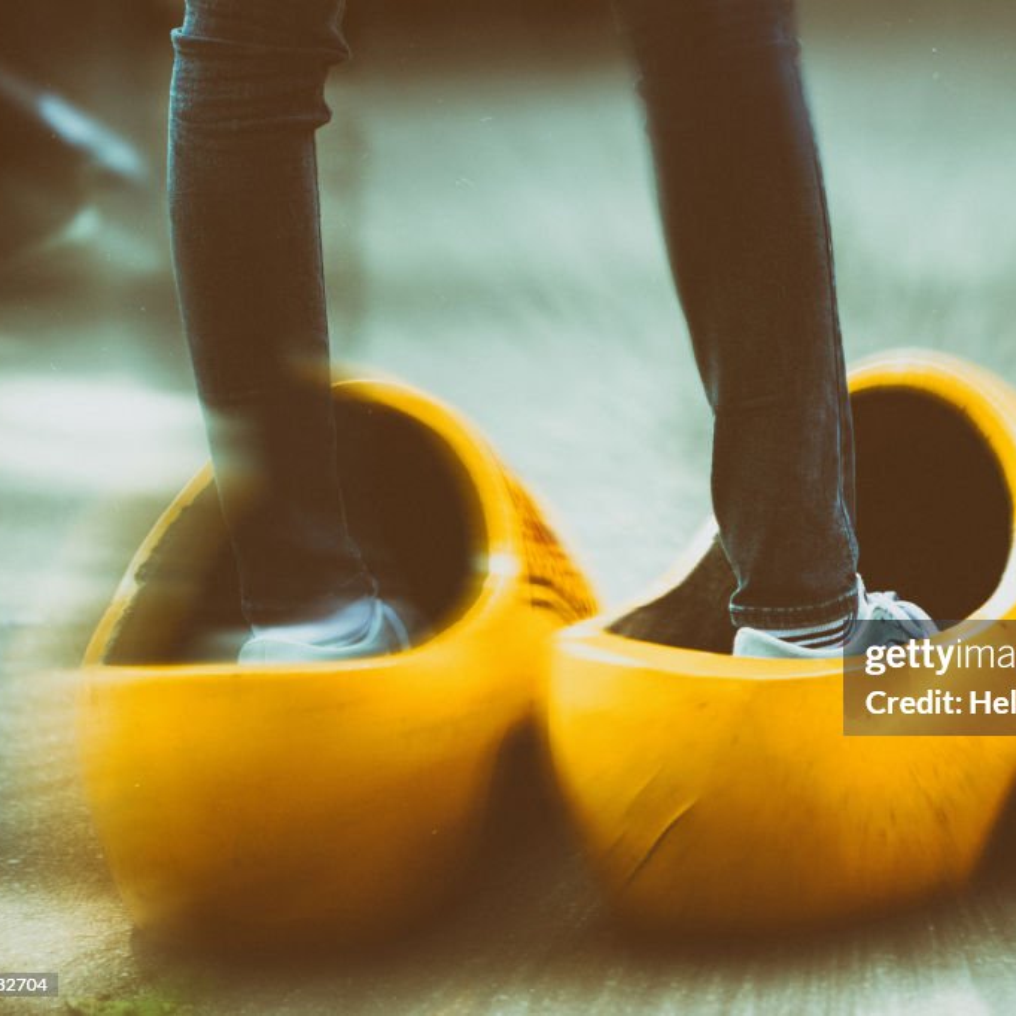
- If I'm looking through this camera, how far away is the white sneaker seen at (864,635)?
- 1.89m
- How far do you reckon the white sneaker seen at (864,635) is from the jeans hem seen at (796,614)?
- 0.08m
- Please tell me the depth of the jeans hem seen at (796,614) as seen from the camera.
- 1.86m
